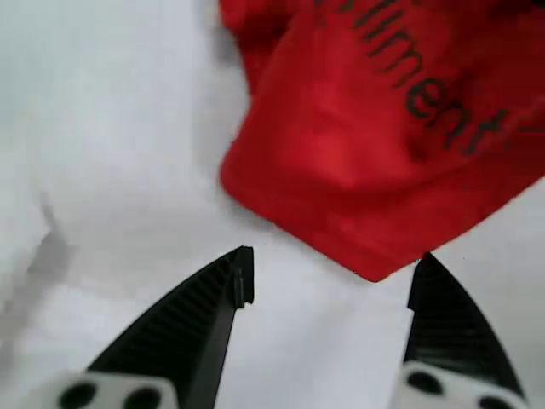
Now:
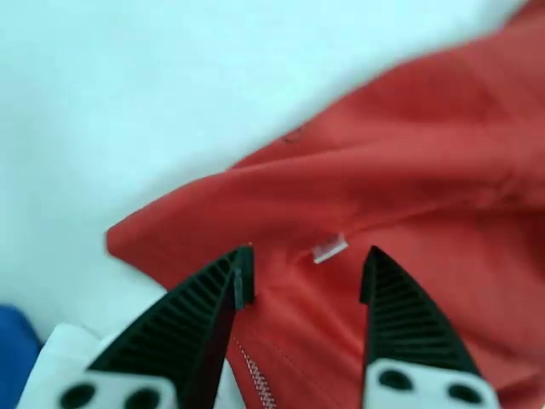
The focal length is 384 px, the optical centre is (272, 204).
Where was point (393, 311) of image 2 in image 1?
on the gripper
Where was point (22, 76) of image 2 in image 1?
out of view
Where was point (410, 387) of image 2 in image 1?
on the gripper
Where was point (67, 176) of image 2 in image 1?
out of view
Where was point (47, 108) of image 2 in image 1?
out of view
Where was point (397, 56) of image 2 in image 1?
out of view
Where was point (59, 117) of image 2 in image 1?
out of view
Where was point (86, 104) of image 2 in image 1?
out of view
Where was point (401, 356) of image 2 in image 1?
on the gripper
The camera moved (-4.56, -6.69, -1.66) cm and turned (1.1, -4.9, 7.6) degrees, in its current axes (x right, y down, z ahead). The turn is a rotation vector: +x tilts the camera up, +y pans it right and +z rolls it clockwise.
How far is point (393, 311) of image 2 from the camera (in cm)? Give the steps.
In image 1: it moves with the camera, so can't triangulate
Depth ≈ 9.7 cm
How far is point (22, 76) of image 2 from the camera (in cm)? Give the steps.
In image 1: out of view, so can't triangulate
Depth ≈ 18.9 cm
